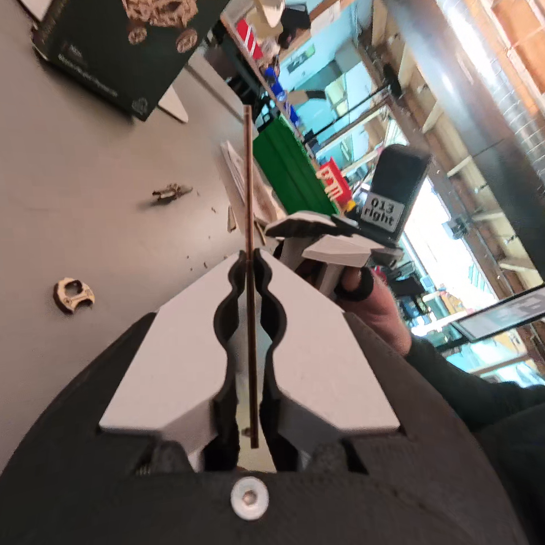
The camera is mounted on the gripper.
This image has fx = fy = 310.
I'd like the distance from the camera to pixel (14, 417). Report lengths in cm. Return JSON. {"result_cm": 9.7}
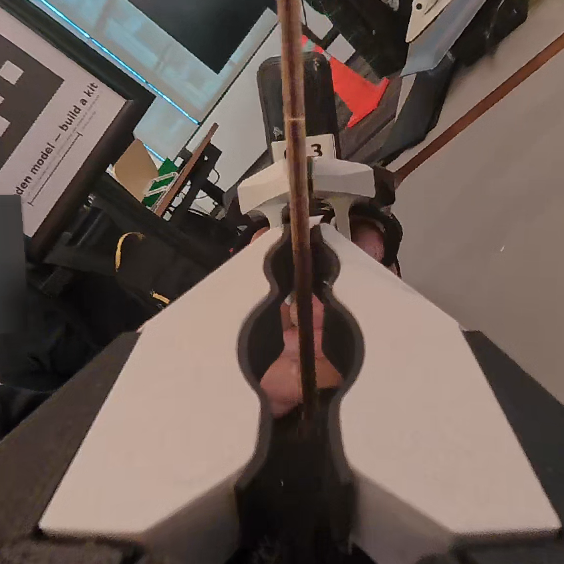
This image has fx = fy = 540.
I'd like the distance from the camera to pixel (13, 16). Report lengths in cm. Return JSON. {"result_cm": 60.4}
